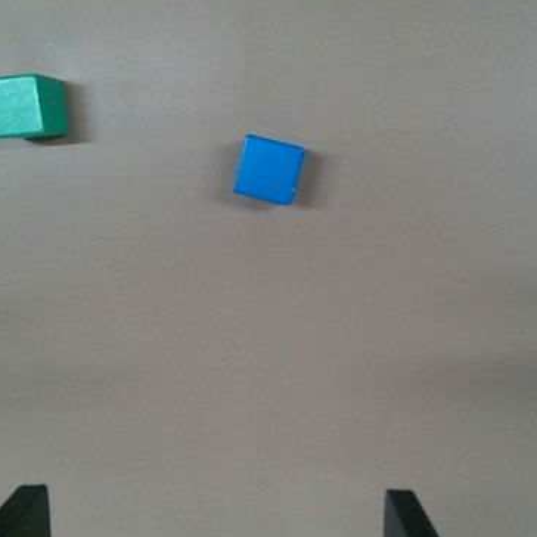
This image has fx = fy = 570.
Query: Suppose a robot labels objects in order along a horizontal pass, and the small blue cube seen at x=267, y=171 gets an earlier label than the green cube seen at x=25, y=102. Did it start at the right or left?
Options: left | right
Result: right
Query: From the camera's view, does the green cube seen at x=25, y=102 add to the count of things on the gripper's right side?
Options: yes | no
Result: no
